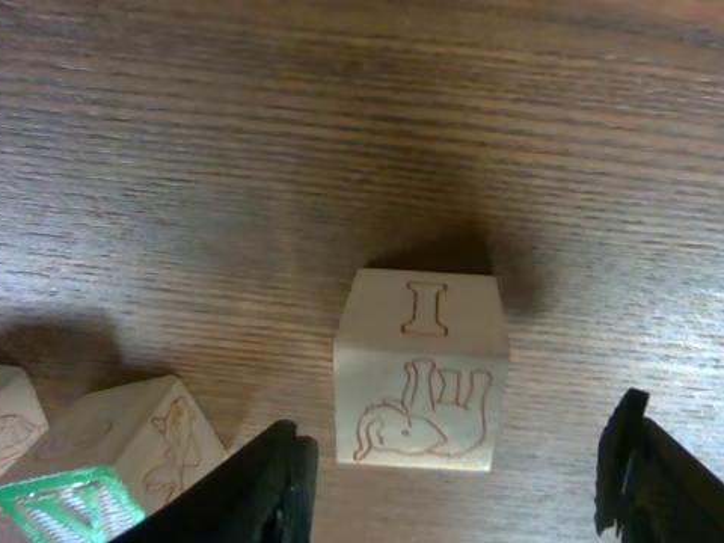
- will need to grip the block at (421, 340), how wide is it
- 0.031 metres.
- From this vantage point, how far off is the block at (421, 340)?
- 0.091 metres.
